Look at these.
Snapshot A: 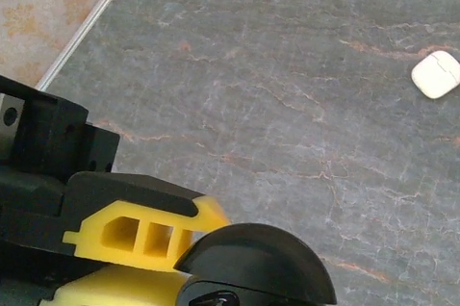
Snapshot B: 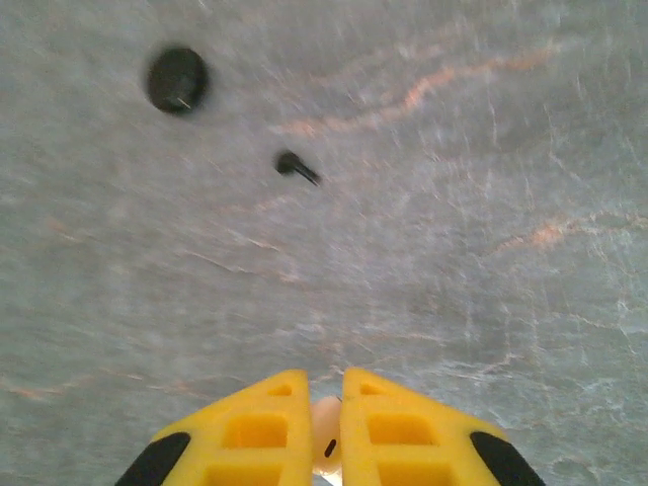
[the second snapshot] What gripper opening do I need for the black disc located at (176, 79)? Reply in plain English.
It measures about 4.6 centimeters.
